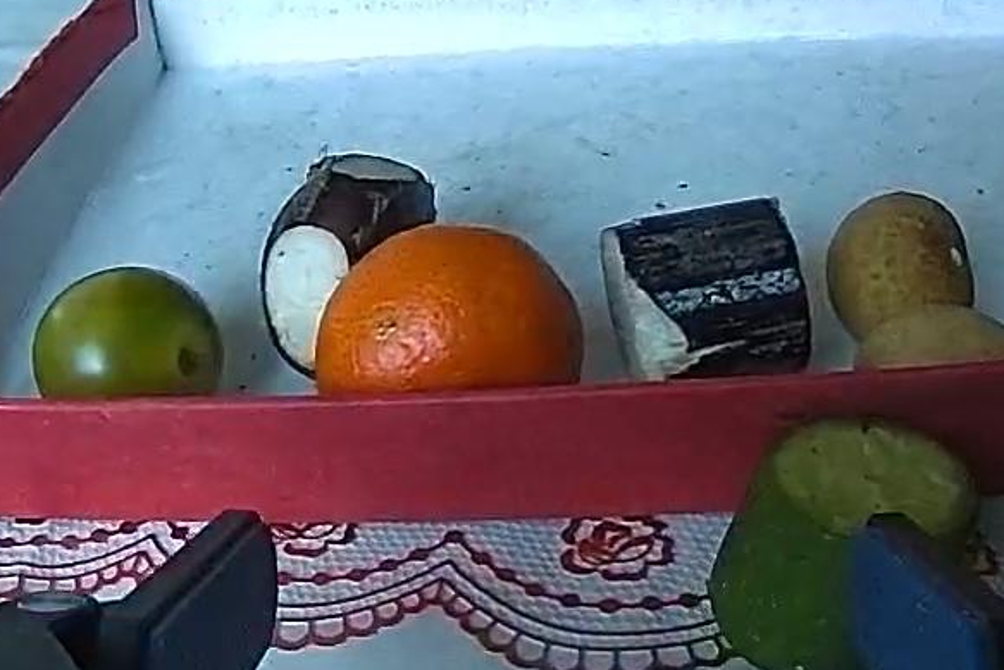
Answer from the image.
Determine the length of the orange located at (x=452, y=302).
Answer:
approximately 4.0 cm
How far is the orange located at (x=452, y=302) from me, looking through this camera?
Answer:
approximately 19.7 cm
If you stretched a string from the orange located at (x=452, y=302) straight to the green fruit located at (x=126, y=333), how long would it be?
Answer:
approximately 6.1 cm
